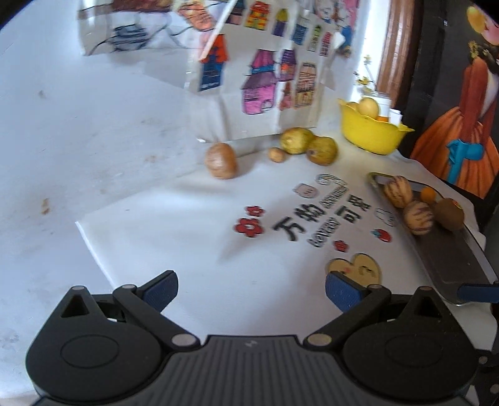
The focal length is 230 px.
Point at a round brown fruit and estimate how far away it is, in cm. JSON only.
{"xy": [220, 160], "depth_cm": 29.4}
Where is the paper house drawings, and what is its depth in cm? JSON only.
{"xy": [265, 81], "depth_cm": 32.7}
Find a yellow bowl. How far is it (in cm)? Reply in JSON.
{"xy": [371, 134], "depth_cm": 47.7}
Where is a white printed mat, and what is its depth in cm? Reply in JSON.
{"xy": [175, 237], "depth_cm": 22.2}
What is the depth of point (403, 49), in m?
0.43
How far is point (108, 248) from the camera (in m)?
0.20
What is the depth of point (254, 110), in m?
0.35
